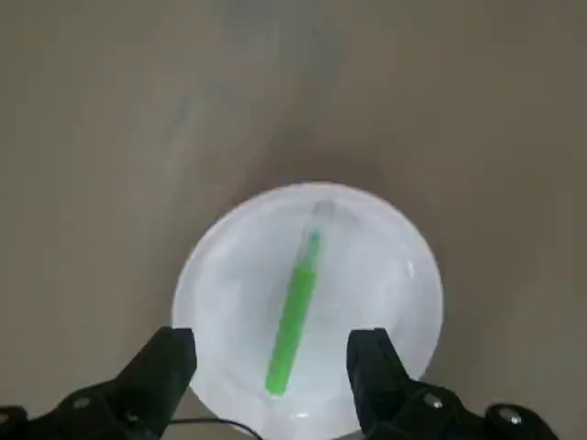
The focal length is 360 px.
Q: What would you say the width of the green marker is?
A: ~1.7 cm
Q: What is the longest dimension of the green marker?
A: ~12.5 cm
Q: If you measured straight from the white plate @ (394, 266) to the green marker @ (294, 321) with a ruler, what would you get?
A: ~7.9 cm
